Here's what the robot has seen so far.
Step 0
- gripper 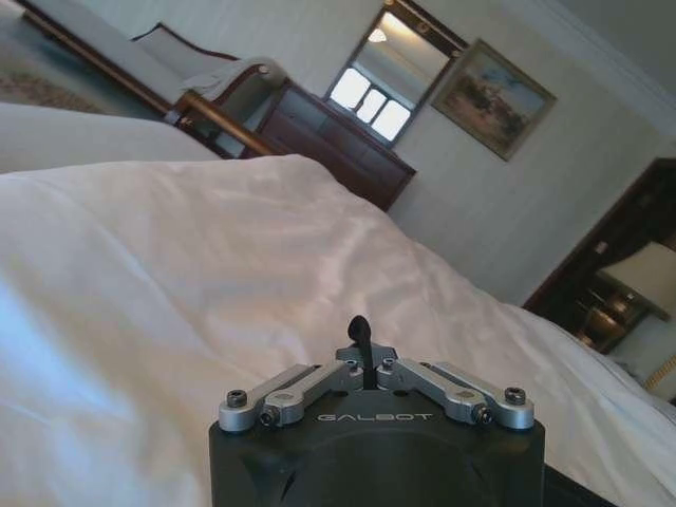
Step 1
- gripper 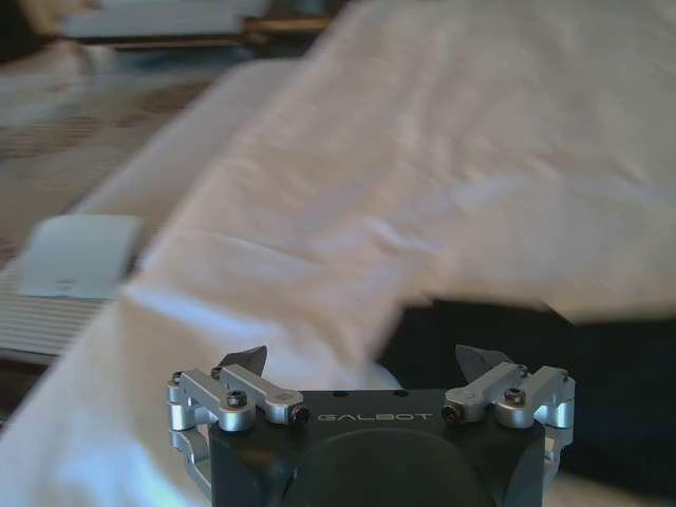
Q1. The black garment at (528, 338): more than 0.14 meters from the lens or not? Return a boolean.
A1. true

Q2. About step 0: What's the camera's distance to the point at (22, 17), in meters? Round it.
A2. approx. 3.1 meters

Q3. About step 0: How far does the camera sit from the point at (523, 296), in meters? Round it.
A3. approx. 3.7 meters

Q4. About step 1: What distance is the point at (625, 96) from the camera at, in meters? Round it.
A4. approx. 0.7 meters

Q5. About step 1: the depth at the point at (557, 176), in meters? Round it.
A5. approx. 0.5 meters

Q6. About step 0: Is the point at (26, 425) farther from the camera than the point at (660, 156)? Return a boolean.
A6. false

